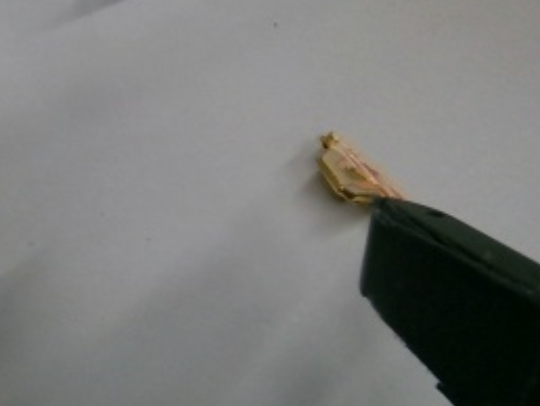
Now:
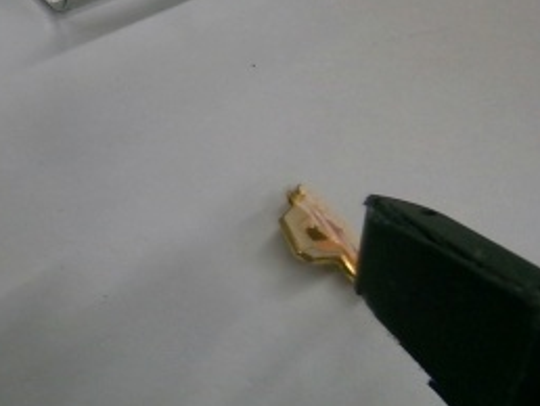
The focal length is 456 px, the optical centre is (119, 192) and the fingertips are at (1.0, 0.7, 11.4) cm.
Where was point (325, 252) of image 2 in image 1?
[365, 189]
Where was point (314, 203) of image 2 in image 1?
[348, 148]
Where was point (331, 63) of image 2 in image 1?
[352, 21]
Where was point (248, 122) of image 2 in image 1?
[275, 75]
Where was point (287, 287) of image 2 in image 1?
[329, 225]
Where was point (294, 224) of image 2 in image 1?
[332, 164]
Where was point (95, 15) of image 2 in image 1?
out of view
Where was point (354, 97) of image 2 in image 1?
[377, 52]
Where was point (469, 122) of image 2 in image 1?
[492, 74]
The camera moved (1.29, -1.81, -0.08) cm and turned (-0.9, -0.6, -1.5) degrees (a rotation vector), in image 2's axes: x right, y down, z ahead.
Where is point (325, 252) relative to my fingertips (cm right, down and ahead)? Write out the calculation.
Same point in image 1: (365, 189)
Lens distortion: small
Without the rotation = (365, 189) rotated by (0.9, 0.6, 1.5) degrees = (371, 188)
Parallax in y = 188 - 252 = -64 px
Pixels from centre = 188 - 192 = -4 px
Depth = (focal length * move down - pixels from centre * move ahead) / parallax = (456 * (-1.81) - (-4) * (-0.08)) / (-64) = (-825.36 - 0.32) / (-64) = -825.68 / (-64) = 12.9 cm
Right of the camera = (x - centre x) * depth / focal length = (325 - 119) * 12.9 / 456 = 5.8 cm
Down from the camera = (y - centre y) * depth / focal length = (252 - 192) * 12.9 / 456 = 1.7 cm
Offset = (right, down, depth) - fingertips = (5.8, 1.7, 12.9) - (1.0, 0.7, 11.4) = (4.8, 1.0, 1.5) cm
If I closed now, would that point be between the fingertips? maybe
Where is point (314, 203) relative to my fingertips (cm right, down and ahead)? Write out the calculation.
Same point in image 1: (348, 148)
Lens distortion: small
Without the rotation = (348, 148) rotated by (0.9, 0.6, 1.5) degrees = (356, 147)
Parallax in y = 147 - 203 = -56 px
Pixels from centre = 147 - 192 = -45 px
Depth = (focal length * move down - pixels from centre * move ahead) / parallax = (456 * (-1.81) - (-45) * (-0.08)) / (-56) = (-825.36 - 3.6) / (-56) = -828.96 / (-56) = 14.8 cm
Right of the camera = (x - centre x) * depth / focal length = (314 - 119) * 14.8 / 456 = 6.3 cm
Down from the camera = (y - centre y) * depth / focal length = (203 - 192) * 14.8 / 456 = 0.4 cm
Offset = (right, down, depth) - fingertips = (6.3, 0.4, 14.8) - (1.0, 0.7, 11.4) = (5.3, -0.3, 3.4) cm
If I closed now, would that point be between the fingertips? no
